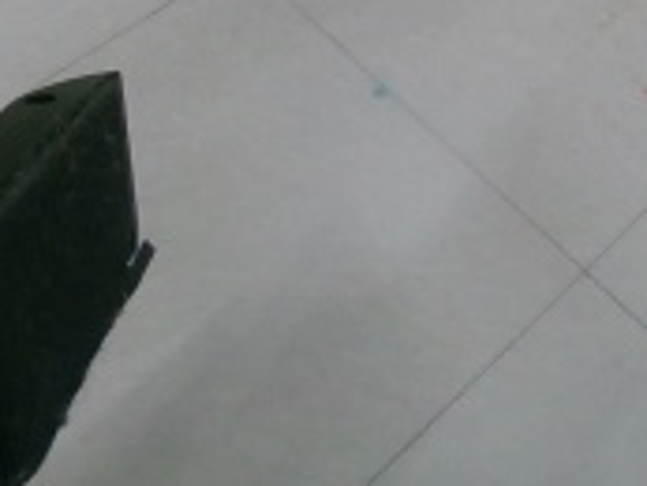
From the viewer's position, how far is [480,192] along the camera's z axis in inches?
5.68

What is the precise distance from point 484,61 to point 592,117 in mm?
24

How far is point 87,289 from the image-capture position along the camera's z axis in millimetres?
92

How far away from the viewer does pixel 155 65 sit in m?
0.15

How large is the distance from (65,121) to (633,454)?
0.316ft

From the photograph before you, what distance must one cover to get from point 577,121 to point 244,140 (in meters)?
0.06

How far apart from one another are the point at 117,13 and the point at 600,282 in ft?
0.34

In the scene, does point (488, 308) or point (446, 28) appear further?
point (446, 28)

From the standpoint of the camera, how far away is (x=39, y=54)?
0.507 ft

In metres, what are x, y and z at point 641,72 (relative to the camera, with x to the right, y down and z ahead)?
(0.063, -0.034, 0.156)

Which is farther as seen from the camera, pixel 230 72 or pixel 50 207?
pixel 230 72

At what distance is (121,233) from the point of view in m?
0.10

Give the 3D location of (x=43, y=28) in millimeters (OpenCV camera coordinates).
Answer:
(-54, -42, 157)

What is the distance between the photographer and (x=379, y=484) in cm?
12.3

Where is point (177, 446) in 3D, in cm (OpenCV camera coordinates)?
(-2.2, 3.0, 12.5)

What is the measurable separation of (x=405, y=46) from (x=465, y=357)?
0.06 m

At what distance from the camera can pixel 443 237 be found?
14.1 centimetres

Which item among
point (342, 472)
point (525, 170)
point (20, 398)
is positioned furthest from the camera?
point (525, 170)

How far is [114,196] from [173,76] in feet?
0.20

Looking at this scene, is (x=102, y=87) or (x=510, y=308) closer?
(x=102, y=87)

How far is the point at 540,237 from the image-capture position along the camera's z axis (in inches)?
5.55

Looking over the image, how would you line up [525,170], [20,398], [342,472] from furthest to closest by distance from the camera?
[525,170]
[342,472]
[20,398]

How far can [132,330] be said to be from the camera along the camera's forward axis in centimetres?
13.2
